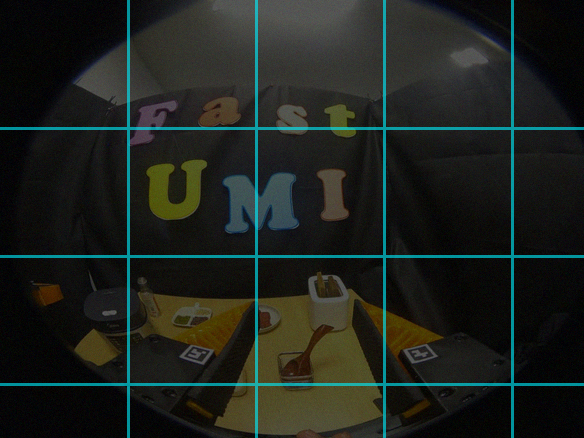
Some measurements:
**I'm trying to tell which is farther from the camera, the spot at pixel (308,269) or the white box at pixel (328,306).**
The spot at pixel (308,269)

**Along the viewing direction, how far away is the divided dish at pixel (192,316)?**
61.9 centimeters

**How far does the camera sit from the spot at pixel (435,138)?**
70.1 centimeters

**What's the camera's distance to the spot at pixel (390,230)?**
107.0 centimeters

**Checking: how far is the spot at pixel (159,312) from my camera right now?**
58.8 centimeters

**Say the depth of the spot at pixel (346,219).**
105.8 centimeters

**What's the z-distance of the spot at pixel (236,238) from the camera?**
90.0 centimeters

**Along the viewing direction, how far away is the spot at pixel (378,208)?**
107.0 centimeters

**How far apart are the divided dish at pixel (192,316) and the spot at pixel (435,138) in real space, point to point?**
144.8 centimeters

